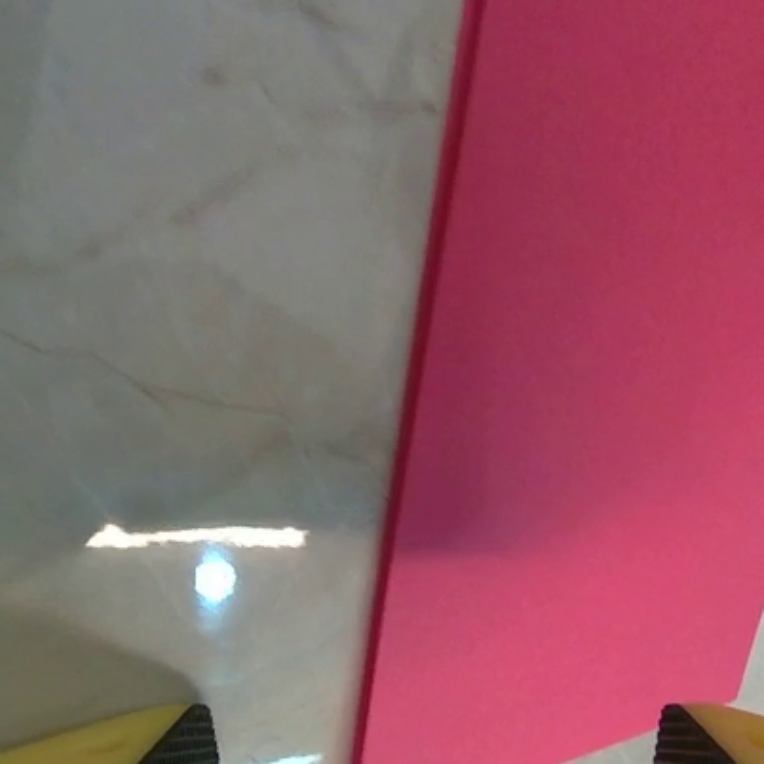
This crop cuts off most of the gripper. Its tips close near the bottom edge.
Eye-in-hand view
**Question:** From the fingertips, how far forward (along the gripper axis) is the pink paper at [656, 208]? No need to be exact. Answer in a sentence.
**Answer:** The pink paper at [656, 208] lies ahead of the gripper tips, along the gripper axis, by 4 cm.

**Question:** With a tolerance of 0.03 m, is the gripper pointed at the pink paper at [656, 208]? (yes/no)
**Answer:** No

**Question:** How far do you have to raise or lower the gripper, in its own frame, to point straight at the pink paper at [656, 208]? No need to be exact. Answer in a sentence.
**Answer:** For the arm to point straight at the pink paper at [656, 208], its up/down shift in the gripper frame is 6 cm up.

